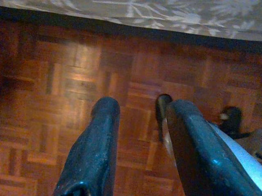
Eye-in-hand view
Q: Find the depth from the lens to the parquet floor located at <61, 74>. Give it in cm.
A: 67.2
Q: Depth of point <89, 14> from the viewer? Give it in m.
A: 0.424
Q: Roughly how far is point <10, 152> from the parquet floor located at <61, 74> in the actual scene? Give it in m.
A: 0.413
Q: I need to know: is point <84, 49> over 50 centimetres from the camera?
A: Yes
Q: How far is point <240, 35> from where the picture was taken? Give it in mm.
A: 429
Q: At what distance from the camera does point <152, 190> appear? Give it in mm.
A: 708
